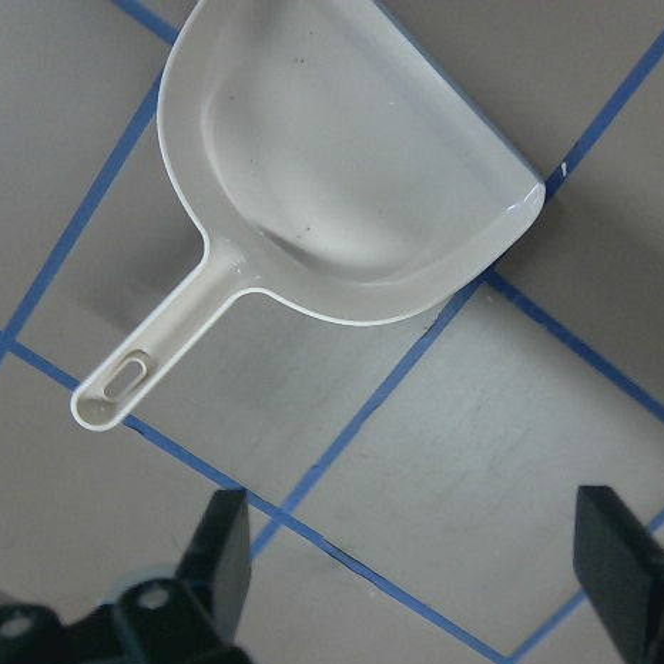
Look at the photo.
Operator: Roughly how long would you say the dustpan handle is? Give it in m.
Robot: Approximately 0.141 meters.
Operator: Hey, how wide's the dustpan handle? Give it in m.
Robot: Approximately 0.029 meters.
